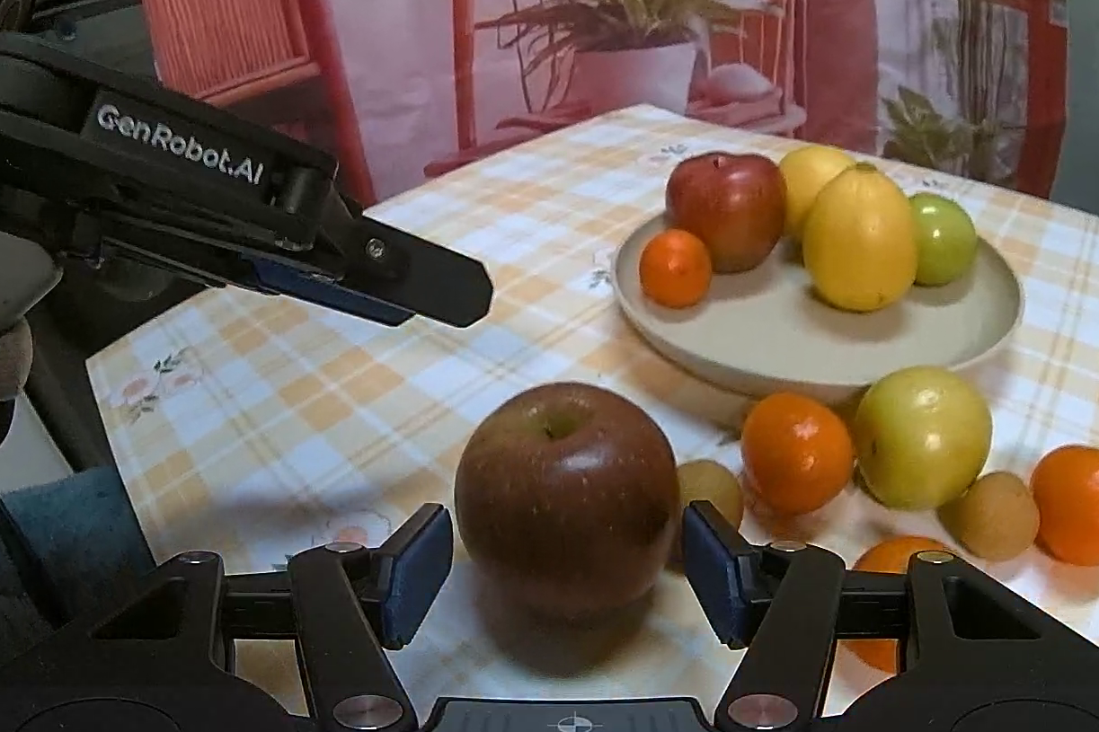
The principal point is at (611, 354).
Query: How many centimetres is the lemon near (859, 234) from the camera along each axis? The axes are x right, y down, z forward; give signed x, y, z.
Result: [12.4, -5.2, 26.3]
